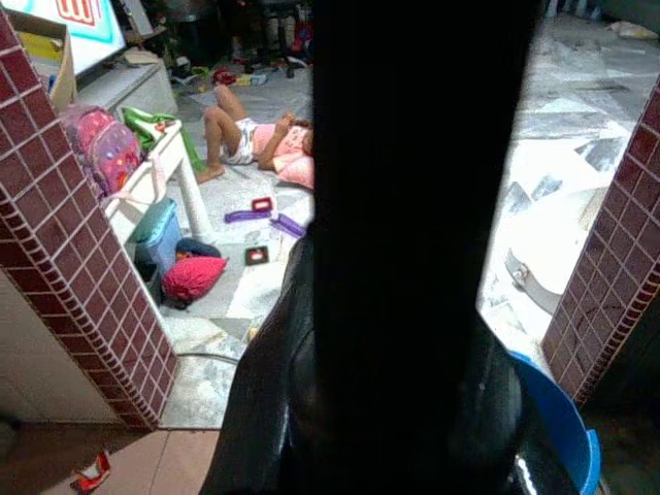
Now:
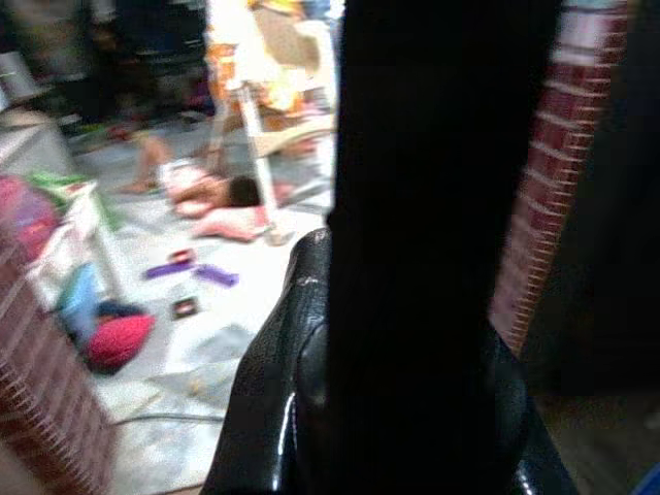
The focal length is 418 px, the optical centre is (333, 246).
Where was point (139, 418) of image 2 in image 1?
[200, 353]
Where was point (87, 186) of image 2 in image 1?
[173, 125]
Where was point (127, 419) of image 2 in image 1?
[189, 352]
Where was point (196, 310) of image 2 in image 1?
[266, 260]
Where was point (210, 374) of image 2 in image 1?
hidden
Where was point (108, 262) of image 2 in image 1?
[191, 201]
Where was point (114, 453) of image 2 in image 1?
[174, 381]
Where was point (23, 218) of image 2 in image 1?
[111, 150]
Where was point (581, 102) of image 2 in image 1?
out of view
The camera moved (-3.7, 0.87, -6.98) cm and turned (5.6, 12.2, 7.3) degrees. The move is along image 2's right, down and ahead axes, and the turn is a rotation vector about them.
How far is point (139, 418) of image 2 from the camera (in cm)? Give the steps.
In image 1: (200, 353)
Lens distortion: small
Corrected for the turn = (200, 353) rotated by (-5.6, -12.2, -7.3) degrees = (107, 435)
Shift in x = 107 - 139 = -32 px
Pixels from centre = 107 - 333 = -226 px
Depth = (focal length × move right - pixels from centre × move ahead) / shift = (418 × (-3.7) - (-226) × (-6.98)) / (-32) = (-1546.6 - 1577.48) / (-32) = -3124.08 / (-32) = 97.6 cm
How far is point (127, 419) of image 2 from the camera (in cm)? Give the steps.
In image 1: (189, 352)
Lens distortion: small
Corrected for the turn = (189, 352) rotated by (-5.6, -12.2, -7.3) degrees = (93, 437)
Shift in x = 93 - 127 = -34 px
Pixels from centre = 93 - 333 = -240 px
Depth = (focal length × move right - pixels from centre × move ahead) / shift = (418 × (-3.7) - (-240) × (-6.98)) / (-34) = (-1546.6 - 1675.2) / (-34) = -3221.8 / (-34) = 94.8 cm
